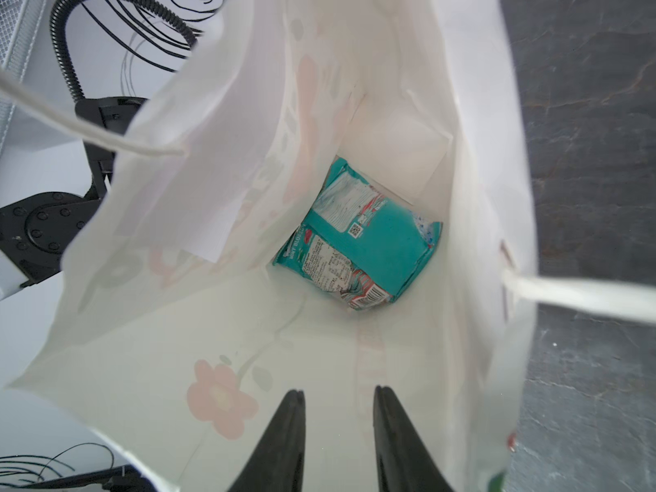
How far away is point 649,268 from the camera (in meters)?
0.157

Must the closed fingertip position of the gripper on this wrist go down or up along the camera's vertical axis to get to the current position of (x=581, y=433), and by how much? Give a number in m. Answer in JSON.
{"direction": "down", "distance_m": 0.055}

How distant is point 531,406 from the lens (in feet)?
0.593

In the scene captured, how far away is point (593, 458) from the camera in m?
0.155

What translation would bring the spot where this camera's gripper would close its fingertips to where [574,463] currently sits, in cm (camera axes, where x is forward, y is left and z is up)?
(6.5, -14.4, -7.2)

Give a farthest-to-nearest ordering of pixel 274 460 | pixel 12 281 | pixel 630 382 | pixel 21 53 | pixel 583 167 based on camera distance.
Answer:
pixel 21 53
pixel 12 281
pixel 583 167
pixel 630 382
pixel 274 460

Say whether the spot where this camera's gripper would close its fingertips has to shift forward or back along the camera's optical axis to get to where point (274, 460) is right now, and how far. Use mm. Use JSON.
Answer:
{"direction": "back", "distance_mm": 30}

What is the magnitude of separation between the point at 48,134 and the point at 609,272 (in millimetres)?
662

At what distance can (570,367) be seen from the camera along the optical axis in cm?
17.2

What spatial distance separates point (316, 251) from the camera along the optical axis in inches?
11.52

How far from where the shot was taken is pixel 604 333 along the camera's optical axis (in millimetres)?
164

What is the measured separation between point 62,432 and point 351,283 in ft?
2.189

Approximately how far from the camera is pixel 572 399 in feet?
0.549

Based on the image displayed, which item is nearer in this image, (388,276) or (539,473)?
(539,473)

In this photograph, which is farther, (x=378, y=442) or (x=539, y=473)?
(x=539, y=473)

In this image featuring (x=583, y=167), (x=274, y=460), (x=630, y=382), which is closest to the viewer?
(x=274, y=460)

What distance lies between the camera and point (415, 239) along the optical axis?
0.261 meters

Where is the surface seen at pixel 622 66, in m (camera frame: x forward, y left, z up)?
(0.192, -0.216, 0.123)

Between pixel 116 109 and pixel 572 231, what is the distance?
0.381m

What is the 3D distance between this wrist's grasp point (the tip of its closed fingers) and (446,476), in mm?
66

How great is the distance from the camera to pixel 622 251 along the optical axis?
0.168 m

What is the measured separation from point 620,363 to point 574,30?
9.65 inches

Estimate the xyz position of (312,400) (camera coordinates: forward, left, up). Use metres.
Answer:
(0.183, 0.010, -0.095)

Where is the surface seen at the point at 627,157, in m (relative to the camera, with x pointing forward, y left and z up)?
(0.178, -0.203, 0.056)

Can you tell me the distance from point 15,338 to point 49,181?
0.818 ft

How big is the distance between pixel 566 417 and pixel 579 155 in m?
0.171

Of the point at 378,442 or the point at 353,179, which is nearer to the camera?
the point at 378,442
